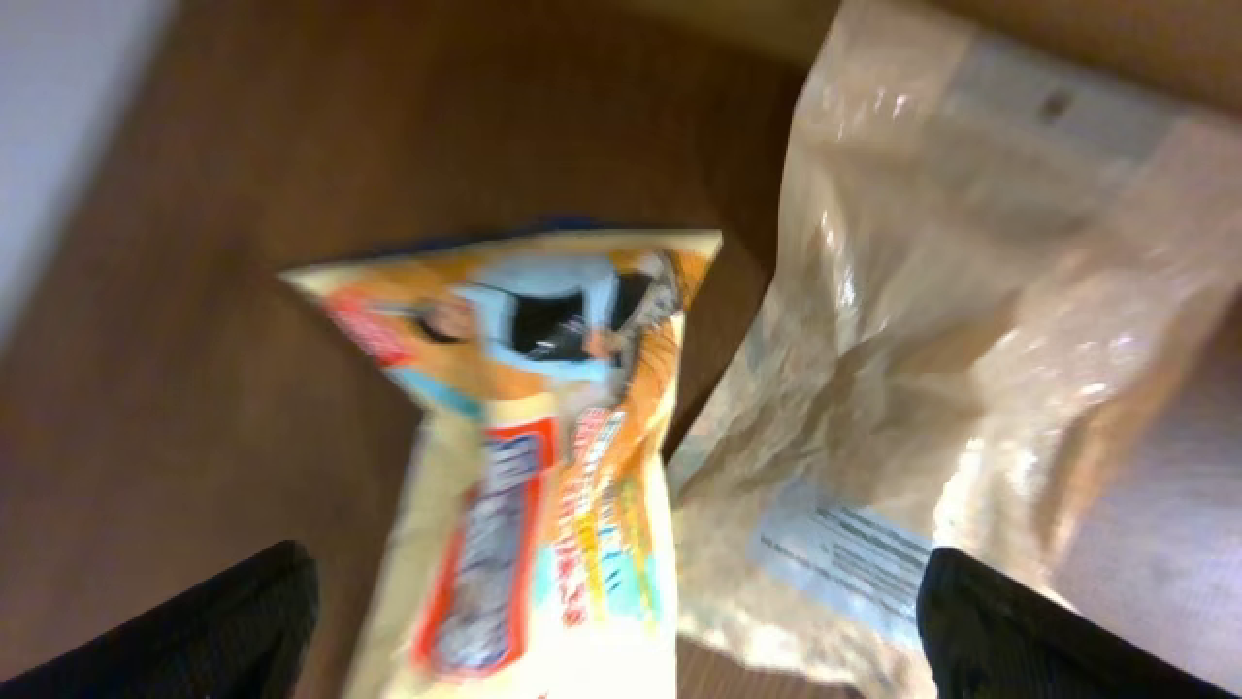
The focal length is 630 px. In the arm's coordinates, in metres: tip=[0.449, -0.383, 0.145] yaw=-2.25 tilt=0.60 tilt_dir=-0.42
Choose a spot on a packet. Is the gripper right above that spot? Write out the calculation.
Packet: pixel (1012, 251)
Spot straight below the gripper: (681, 498)
Error right in the picture: about 0.104 m
Error up in the picture: about 0.079 m
Picture right, in the arm's axes = (cos(yaw), sin(yaw)) = (cos(-2.25), sin(-2.25)) = (-0.628, -0.778)
Picture up, in the arm's axes = (-sin(yaw), cos(yaw)) = (0.778, -0.628)
Move = error right * picture right + error up * picture up = 0.104 * (-0.628, -0.778) + 0.079 * (0.778, -0.628) = (-0.004, -0.131) m
New position = tip + move = (0.449, -0.383) + (-0.004, -0.131) = (0.445, -0.514) m
Distance to move = sqrt((-0.004)^2 + (-0.131)^2) = 0.131 m
Lined up (within 0.02 m)? 0.131 >= 0.02, so no
